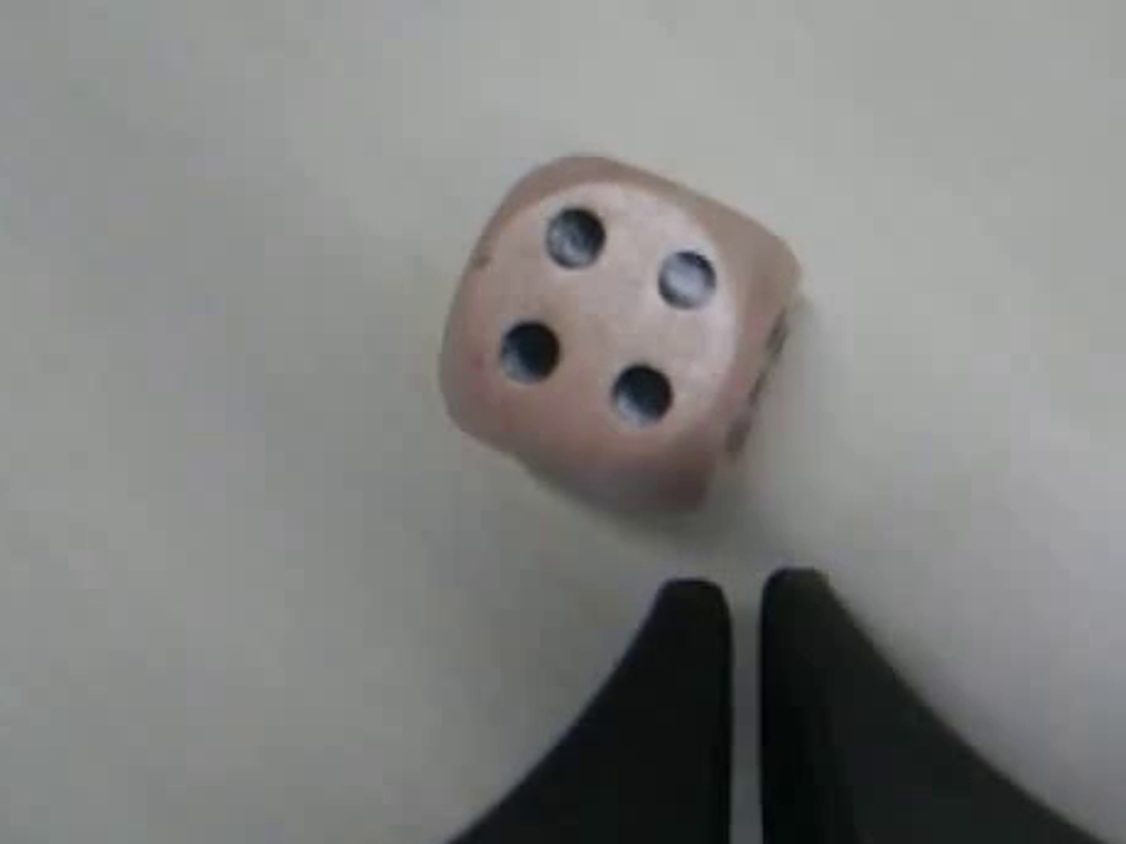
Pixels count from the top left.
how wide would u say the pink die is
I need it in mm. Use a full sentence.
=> The estimated width of the pink die is 30 mm.
